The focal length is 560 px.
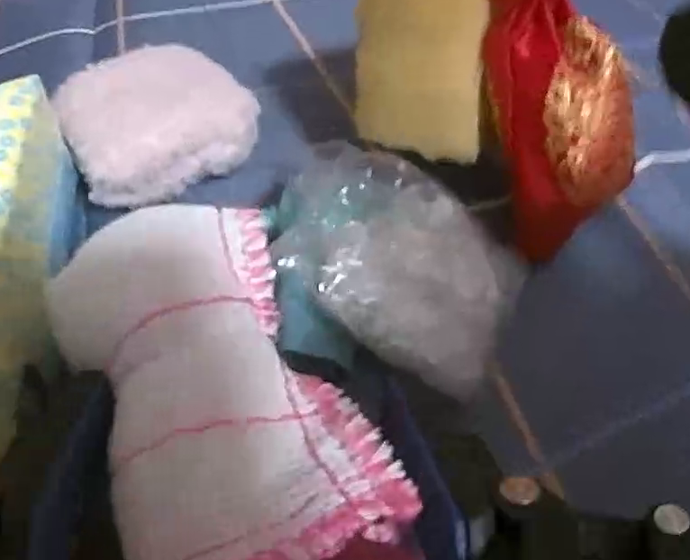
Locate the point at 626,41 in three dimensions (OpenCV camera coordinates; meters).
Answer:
(0.180, -0.139, 0.285)

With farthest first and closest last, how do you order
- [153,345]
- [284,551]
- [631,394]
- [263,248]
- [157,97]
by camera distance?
[157,97] > [631,394] > [263,248] > [153,345] > [284,551]

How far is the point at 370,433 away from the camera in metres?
0.090

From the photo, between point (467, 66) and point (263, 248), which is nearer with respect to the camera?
point (263, 248)

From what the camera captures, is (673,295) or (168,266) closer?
(168,266)

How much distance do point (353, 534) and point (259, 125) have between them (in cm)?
17.5

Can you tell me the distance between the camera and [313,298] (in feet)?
0.431

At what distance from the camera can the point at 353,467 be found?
0.271 ft

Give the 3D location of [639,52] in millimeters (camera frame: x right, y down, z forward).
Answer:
(184, -130, 279)

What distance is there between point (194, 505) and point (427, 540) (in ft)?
0.119

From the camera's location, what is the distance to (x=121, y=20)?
267 millimetres

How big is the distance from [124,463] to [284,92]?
7.30 inches

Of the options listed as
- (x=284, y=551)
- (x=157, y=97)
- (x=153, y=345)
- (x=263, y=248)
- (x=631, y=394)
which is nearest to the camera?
(x=284, y=551)

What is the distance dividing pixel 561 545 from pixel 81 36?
31.1cm

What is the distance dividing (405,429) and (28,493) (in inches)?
2.51

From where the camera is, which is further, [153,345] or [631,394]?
[631,394]

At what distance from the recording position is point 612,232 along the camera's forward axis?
0.631 ft

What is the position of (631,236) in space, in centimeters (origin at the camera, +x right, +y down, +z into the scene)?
(11.2, -1.5, 19.2)

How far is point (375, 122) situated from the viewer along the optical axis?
6.87 inches

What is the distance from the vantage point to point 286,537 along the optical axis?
7.1 cm

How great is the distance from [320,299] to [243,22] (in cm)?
20.3

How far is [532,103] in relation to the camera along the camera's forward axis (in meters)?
0.156

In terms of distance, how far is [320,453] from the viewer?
0.085m
